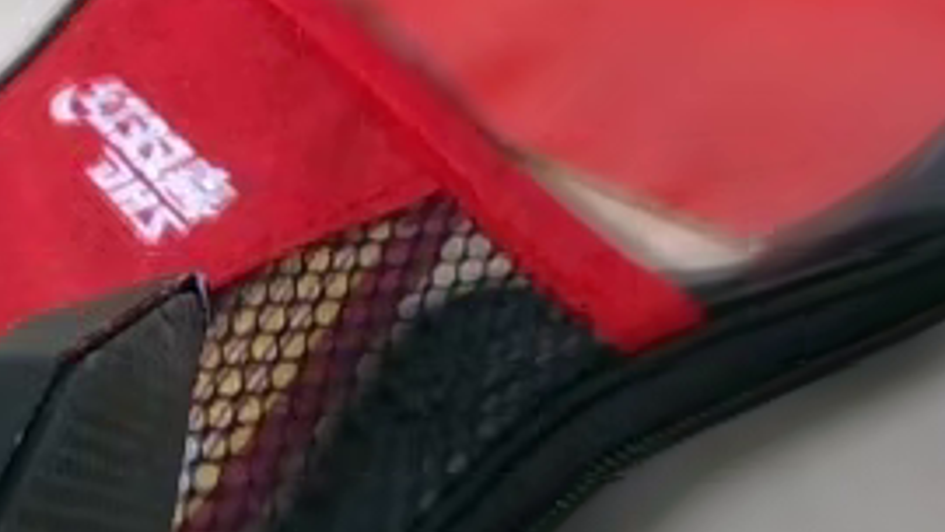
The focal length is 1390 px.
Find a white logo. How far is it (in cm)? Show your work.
Pixel: (162, 187)
Edges: (101, 190), (165, 126)
Size in pixels = √((165 − 101)² + (190 − 126)²) = 91 px
Real size ≈ 1.3 cm
Depth = focal length × real size ÷ size in pixels = 1390 × 1.3 ÷ 91 = 19.9 cm
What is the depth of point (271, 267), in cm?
17.7
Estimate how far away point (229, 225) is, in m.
0.182
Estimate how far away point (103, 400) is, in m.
0.082
